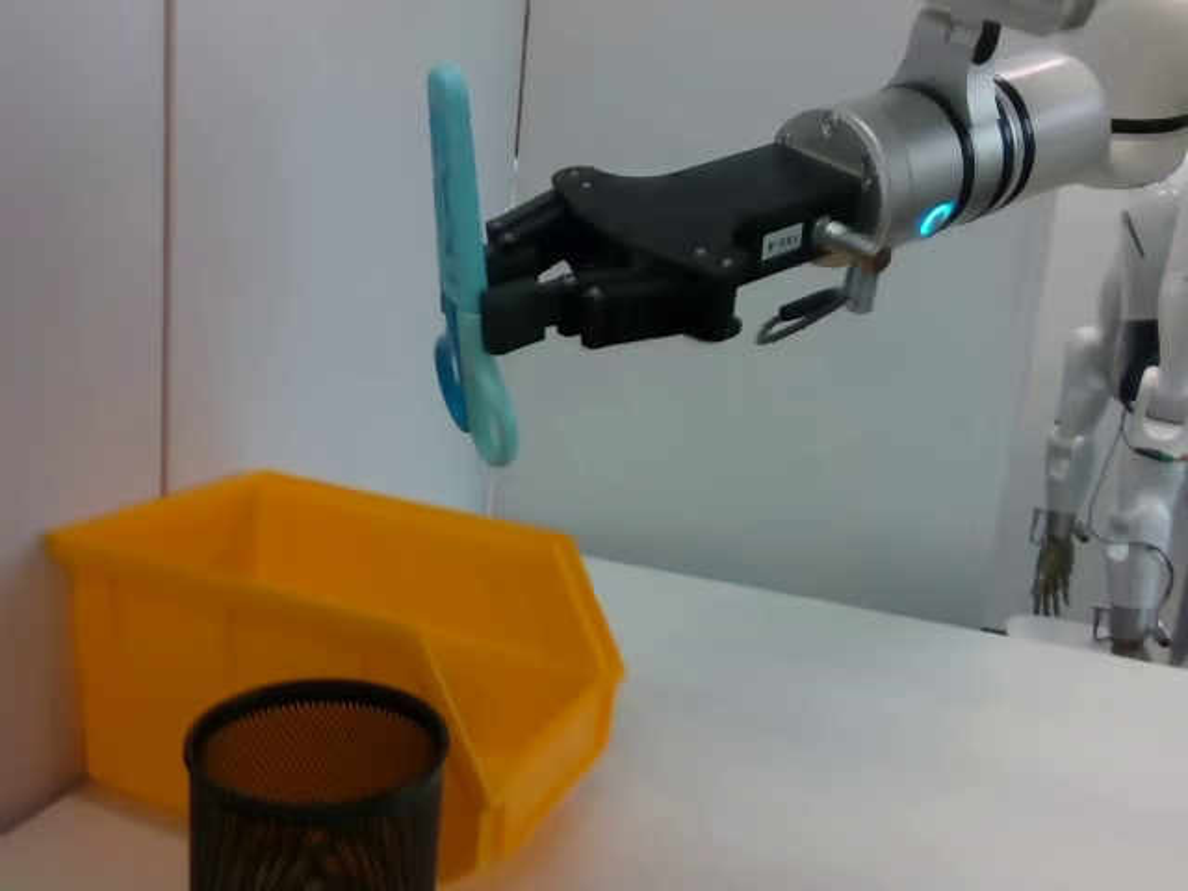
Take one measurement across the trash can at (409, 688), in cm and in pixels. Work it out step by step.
Physical size ≈ 24.0 cm
Opposite edges: (70, 613), (608, 733)
Size in the image = √((608 - 70)² + (733 - 613)²) = 551 px
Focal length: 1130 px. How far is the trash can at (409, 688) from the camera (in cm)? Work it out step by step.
Distance from the camera = focal length · physical size / size in the image = 1130 · 24.0 / 551 = 49.2 cm
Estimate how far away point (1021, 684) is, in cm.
71.5
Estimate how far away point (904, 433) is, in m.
0.837
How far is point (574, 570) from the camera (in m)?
0.531
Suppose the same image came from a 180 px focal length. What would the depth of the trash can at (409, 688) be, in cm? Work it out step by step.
Distance from the camera = focal length · physical size / size in the image = 180 · 24.0 / 551 = 7.8 cm
